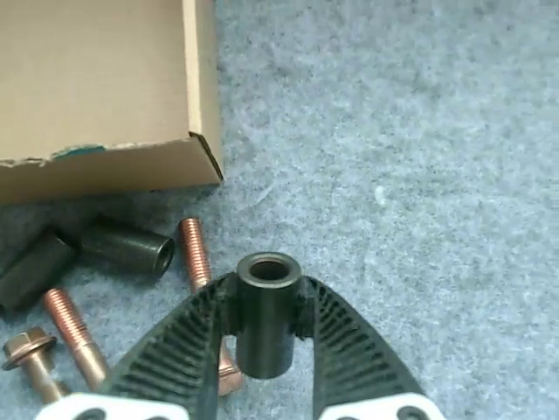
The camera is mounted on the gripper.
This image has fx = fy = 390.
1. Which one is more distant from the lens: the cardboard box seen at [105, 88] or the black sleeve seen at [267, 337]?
The cardboard box is farther.
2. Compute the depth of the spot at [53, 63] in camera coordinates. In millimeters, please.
Depth: 198 millimeters.
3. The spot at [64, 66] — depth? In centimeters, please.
It's about 19.8 centimeters away.
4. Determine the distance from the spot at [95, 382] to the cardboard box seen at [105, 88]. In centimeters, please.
Somewhere around 13.4 centimeters.
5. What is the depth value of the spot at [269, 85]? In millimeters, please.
Roughly 196 millimeters.
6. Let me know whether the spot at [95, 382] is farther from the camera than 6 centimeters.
Yes.
